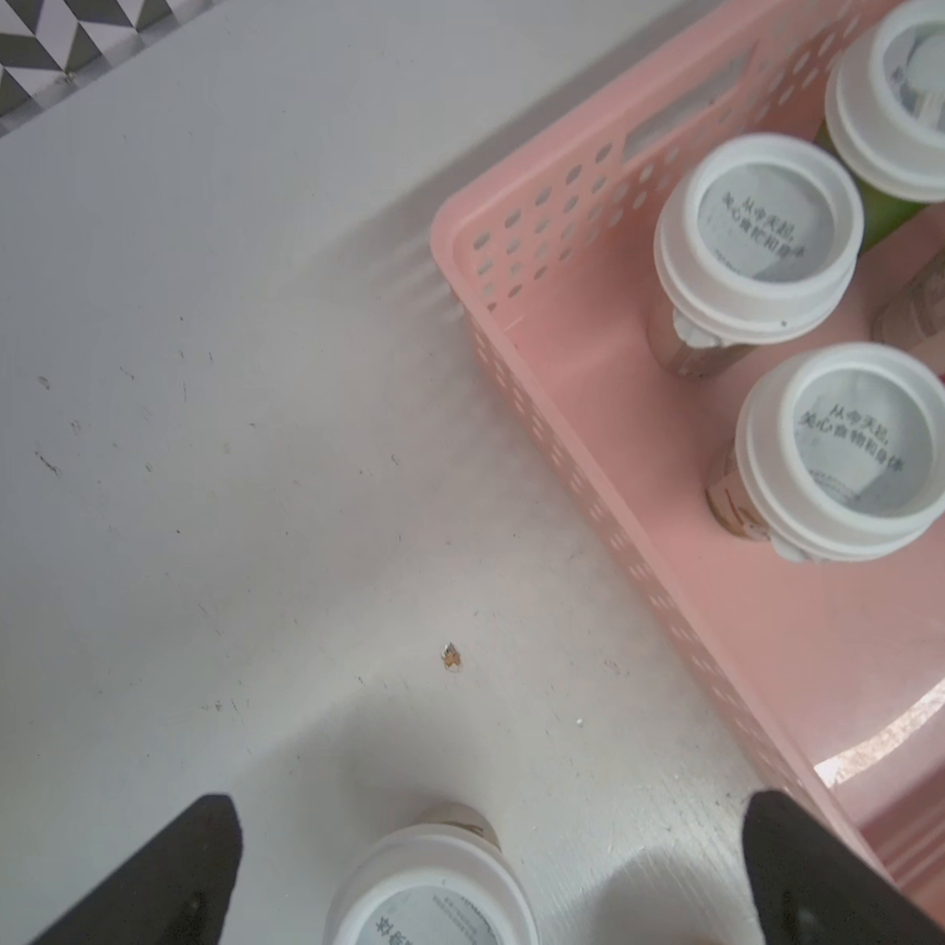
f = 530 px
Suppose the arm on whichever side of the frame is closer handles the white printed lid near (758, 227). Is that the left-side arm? no
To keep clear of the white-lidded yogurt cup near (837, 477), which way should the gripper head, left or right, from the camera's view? left
